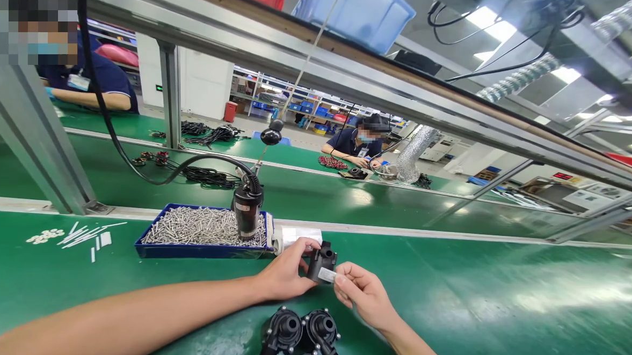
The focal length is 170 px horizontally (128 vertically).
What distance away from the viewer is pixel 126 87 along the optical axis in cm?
72.8

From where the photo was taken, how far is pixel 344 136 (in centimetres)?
140.8

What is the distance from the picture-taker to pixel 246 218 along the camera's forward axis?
0.25 m

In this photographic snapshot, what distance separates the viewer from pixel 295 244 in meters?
0.33

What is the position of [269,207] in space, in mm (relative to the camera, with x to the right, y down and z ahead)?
(-172, 144, 605)

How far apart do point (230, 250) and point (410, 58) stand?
71.0 centimetres

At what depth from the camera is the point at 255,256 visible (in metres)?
0.35

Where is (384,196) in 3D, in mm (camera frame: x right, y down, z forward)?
(367, 138, 991)

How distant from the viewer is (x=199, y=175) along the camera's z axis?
546 mm

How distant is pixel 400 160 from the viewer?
91.6cm

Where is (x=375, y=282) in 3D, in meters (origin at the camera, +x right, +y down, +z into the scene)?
(0.098, 0.236, 0.310)

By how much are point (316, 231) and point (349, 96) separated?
0.62 m

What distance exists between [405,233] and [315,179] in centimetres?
44.9

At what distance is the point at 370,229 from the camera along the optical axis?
613 mm

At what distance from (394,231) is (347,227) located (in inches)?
8.39

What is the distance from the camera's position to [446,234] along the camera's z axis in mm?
800

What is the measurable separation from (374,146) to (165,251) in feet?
5.31
